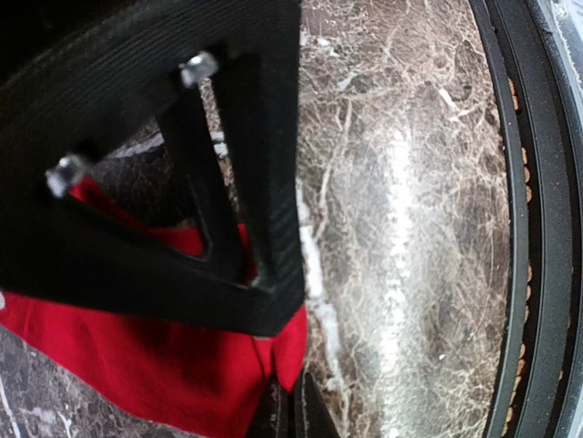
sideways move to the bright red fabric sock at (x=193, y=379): 3.3 centimetres left
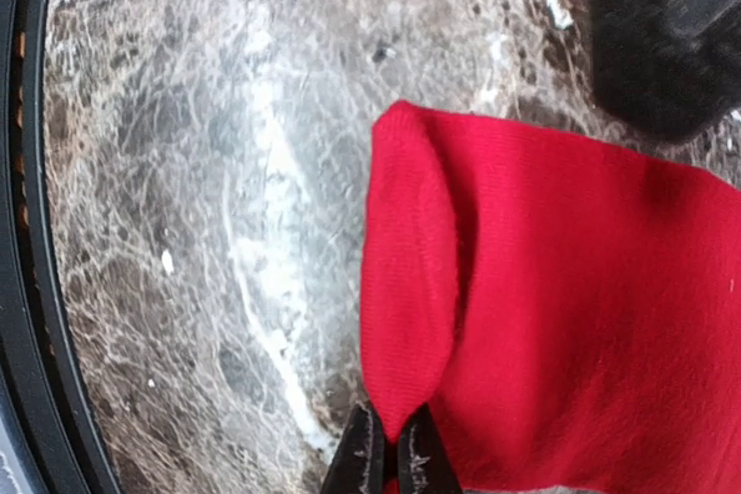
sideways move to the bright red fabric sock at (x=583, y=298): 3.8 centimetres right
